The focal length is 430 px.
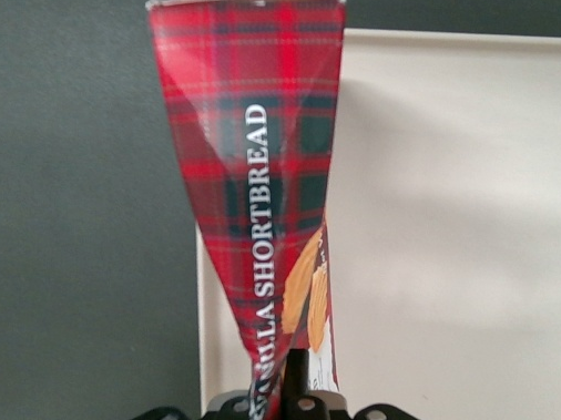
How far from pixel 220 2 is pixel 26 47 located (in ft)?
0.679

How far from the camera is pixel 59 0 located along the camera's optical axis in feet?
0.775

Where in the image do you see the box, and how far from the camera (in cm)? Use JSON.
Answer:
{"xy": [261, 191], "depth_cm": 8.5}

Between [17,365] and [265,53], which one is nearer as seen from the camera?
[265,53]

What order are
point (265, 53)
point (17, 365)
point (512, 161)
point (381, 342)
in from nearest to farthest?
point (265, 53) < point (512, 161) < point (381, 342) < point (17, 365)

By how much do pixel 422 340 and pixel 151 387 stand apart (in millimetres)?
169

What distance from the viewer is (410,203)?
237mm

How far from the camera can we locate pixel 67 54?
0.240 metres

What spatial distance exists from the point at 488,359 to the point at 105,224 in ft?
0.786

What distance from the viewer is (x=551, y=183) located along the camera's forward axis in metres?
0.230

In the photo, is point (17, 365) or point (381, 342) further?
point (17, 365)

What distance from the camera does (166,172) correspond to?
246mm

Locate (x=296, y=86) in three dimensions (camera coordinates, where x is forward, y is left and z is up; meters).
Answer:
(0.083, -0.003, 0.023)

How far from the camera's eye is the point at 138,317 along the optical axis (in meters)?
0.260

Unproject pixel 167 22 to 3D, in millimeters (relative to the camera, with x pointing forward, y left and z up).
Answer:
(83, 21, 35)

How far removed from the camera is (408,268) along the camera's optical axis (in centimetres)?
24.3

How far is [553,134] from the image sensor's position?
227 mm

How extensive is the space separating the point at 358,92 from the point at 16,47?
0.182 meters
